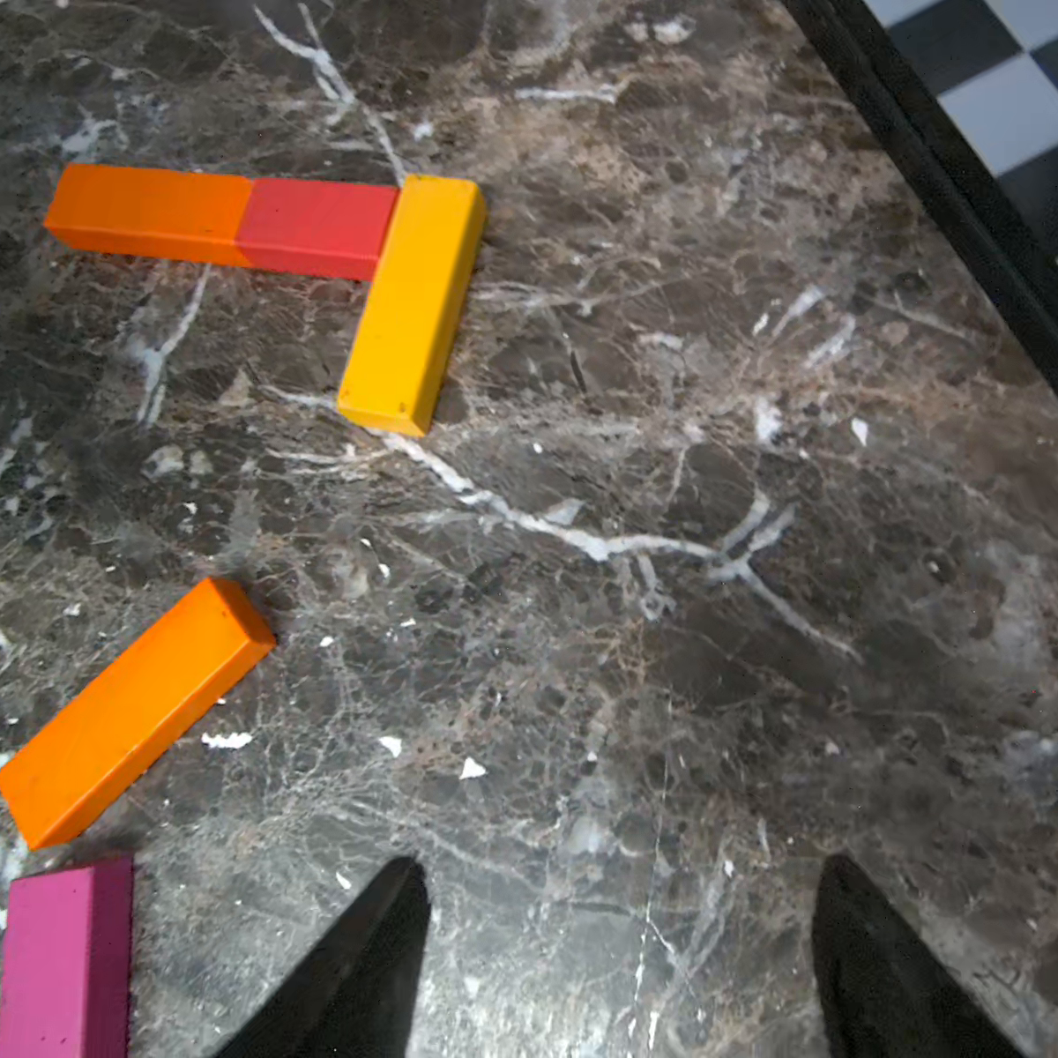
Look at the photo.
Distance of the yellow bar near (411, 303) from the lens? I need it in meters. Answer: 0.213
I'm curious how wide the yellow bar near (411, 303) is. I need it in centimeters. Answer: 3.3
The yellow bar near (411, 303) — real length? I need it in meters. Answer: 0.094
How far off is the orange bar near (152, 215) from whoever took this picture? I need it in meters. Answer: 0.235
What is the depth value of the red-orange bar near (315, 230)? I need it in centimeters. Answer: 22.4
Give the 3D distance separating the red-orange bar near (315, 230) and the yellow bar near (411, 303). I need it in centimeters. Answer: 5.2
